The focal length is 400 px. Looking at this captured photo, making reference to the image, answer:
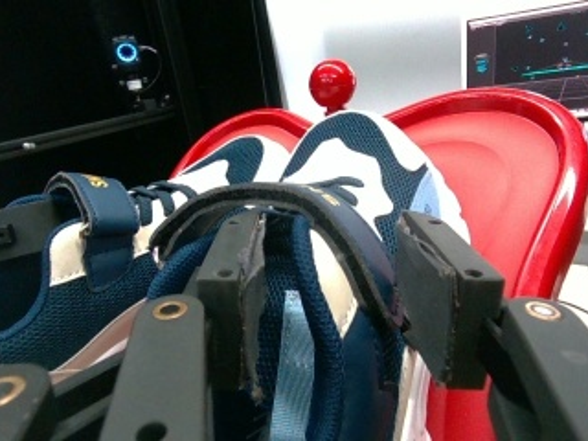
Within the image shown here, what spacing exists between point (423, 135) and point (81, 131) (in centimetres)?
109.9

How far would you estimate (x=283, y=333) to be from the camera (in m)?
0.09

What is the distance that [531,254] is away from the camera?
0.542ft

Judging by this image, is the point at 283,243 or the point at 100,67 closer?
the point at 283,243

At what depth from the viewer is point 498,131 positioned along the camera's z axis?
0.720 ft

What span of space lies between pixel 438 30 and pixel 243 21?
2.153 feet

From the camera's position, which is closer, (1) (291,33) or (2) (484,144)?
(2) (484,144)

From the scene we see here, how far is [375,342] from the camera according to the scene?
93mm

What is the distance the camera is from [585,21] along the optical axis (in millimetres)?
1188

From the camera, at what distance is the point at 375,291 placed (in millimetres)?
92

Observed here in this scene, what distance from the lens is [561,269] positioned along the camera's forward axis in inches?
6.51

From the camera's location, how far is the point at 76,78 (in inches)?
44.31

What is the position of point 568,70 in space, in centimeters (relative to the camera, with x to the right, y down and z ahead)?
(87.5, -47.7, 125.3)

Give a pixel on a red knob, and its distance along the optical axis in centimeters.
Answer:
(331, 83), 25.9 centimeters

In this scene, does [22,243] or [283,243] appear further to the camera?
[22,243]

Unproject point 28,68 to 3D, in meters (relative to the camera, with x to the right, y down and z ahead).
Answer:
(-0.680, -0.389, 1.020)

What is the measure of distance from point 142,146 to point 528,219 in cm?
129.9

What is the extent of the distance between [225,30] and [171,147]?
0.43m
